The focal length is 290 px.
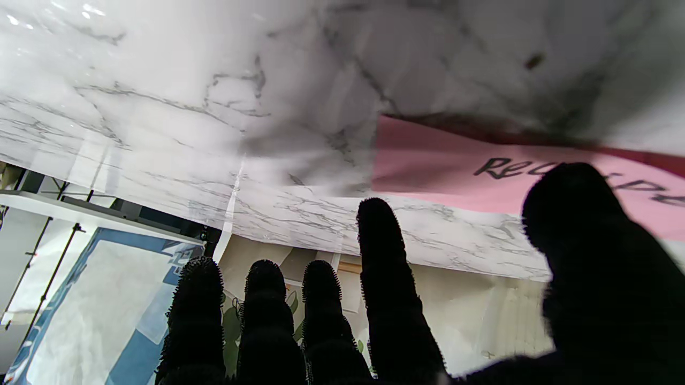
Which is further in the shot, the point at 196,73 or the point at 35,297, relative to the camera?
the point at 35,297

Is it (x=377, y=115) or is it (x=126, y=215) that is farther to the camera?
(x=126, y=215)

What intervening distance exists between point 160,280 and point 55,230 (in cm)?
164.9

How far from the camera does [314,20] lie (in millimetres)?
65

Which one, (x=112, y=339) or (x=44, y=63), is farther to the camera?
(x=112, y=339)

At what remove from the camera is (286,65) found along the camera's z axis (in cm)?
8.0

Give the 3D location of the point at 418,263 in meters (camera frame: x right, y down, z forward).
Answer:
(0.132, 0.108, 0.468)

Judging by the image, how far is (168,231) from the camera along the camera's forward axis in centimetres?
120.2

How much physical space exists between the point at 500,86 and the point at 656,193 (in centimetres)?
9.0

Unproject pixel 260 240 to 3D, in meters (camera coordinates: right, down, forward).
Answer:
(-0.162, 0.098, 0.638)

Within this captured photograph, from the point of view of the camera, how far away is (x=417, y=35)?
6.3 cm

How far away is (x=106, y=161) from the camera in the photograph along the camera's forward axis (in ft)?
0.731

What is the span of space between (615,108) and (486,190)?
6.6 cm

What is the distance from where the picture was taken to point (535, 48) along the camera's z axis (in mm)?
60

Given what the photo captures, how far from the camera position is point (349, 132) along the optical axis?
0.360 ft

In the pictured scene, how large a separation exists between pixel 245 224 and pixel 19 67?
12.68 inches

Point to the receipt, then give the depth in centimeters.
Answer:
[439,170], 12.5 centimeters

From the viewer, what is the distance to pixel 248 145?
0.140 meters
